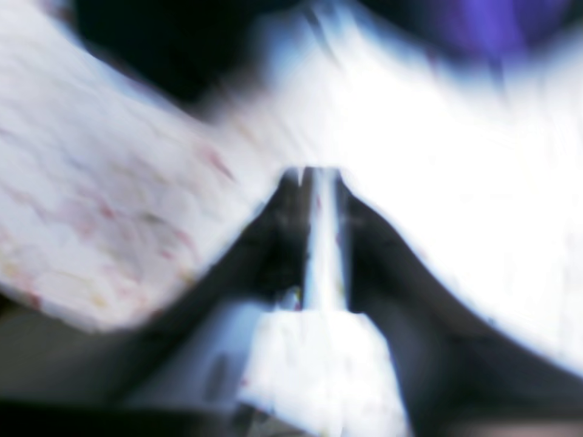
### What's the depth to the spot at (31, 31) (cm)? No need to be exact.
24 cm

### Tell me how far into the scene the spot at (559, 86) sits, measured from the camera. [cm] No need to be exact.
20 cm

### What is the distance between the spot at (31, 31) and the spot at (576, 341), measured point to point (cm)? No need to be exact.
43 cm

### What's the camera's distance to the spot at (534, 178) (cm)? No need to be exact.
21 cm

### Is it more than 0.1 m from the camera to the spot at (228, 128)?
Yes

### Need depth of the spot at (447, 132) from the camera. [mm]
215 mm

